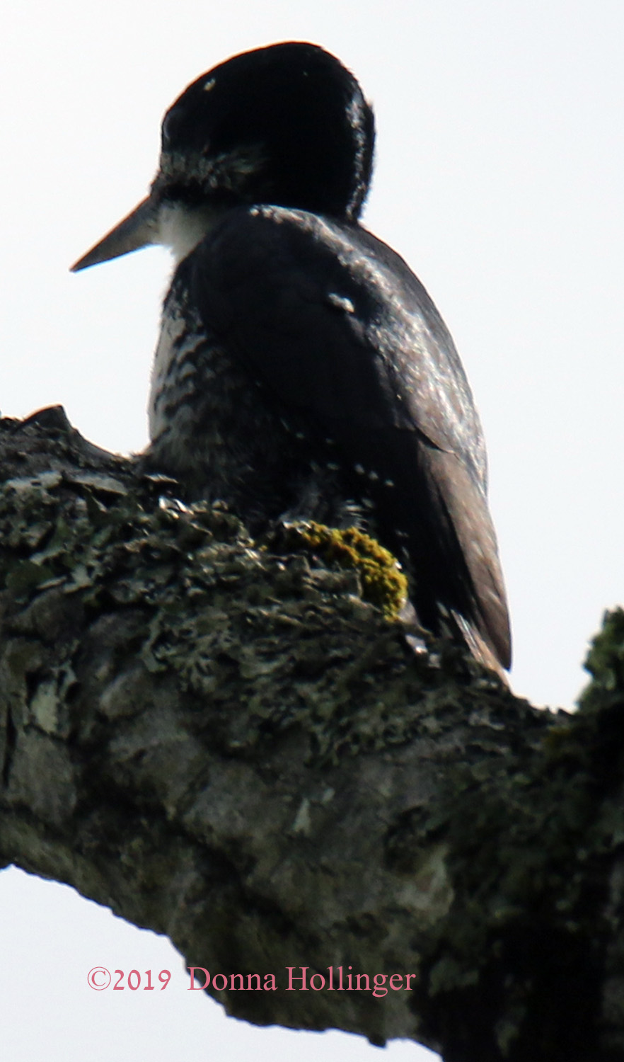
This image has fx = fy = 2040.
What's the physical length of the green lichen patch located at (x=356, y=560)?
0.032 meters
What depth does the camera see the green lichen patch located at (x=356, y=560) at?
0.474 meters
